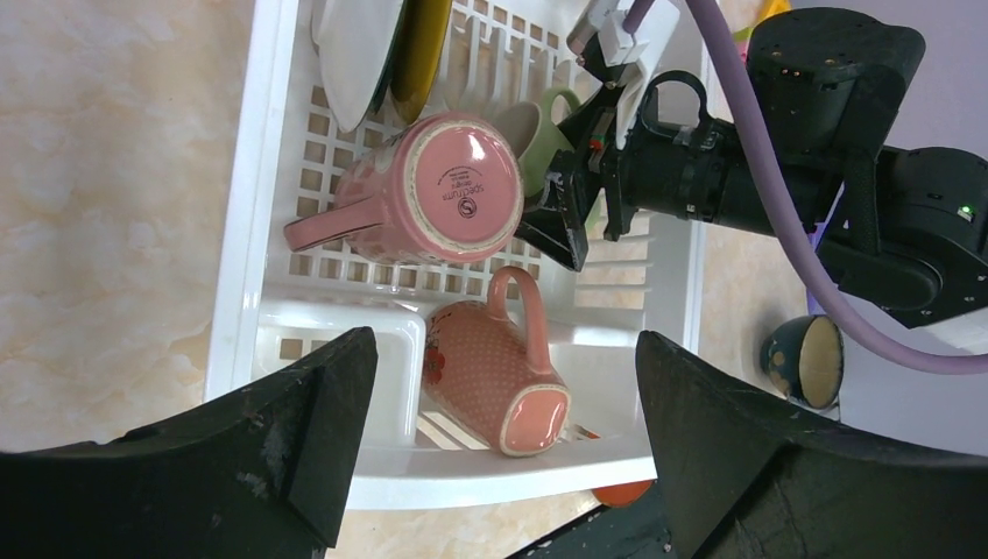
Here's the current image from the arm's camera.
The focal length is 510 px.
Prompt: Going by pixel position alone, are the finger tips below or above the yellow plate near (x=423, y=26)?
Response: below

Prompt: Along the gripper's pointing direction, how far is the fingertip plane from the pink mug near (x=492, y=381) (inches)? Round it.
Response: about 3 inches

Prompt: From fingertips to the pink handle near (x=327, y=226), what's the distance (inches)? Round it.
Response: about 7 inches

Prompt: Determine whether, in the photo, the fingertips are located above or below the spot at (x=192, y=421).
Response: above

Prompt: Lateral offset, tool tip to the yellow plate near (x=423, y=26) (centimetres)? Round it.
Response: 4 centimetres left

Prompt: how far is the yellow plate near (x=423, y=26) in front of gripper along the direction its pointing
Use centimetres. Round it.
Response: about 19 centimetres

